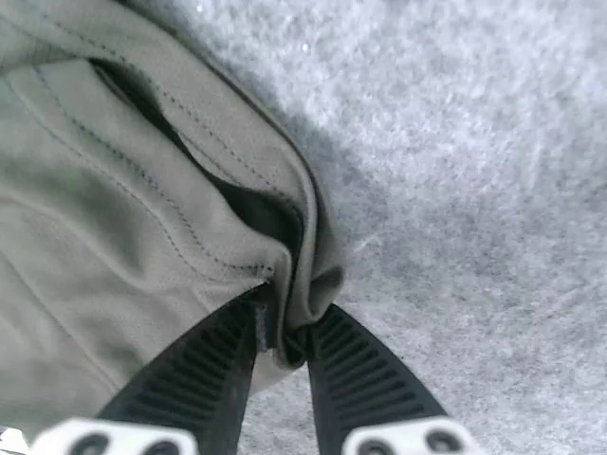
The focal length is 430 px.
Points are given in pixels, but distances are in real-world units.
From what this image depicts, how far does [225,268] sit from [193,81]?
5.3cm

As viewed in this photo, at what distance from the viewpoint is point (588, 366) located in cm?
14.5

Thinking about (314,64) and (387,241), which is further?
(387,241)

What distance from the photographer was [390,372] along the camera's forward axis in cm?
9.6

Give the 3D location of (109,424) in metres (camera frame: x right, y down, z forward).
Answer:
(-0.035, 0.034, 0.074)

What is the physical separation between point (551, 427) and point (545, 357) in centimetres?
3.6

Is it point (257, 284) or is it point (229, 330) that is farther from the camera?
point (257, 284)

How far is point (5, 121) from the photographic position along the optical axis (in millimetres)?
116

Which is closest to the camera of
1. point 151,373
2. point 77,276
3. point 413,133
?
point 151,373

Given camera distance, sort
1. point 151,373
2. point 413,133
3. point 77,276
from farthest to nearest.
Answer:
point 77,276
point 413,133
point 151,373

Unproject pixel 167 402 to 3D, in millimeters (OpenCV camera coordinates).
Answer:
(-29, 34, 84)

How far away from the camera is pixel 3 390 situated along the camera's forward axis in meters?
0.165

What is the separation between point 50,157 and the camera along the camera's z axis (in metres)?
0.120

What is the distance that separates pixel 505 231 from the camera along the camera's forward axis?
0.124 m

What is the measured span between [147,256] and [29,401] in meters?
0.093

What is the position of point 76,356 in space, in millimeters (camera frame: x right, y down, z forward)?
(-85, 46, 154)

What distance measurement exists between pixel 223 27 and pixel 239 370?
8.2 centimetres

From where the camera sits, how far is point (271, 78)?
0.358 ft

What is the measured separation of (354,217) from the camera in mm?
126

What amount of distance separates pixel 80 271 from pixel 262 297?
0.062 m

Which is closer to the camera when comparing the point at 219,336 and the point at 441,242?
the point at 219,336

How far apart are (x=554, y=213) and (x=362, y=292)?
0.060 meters

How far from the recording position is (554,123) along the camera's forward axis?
0.108 m
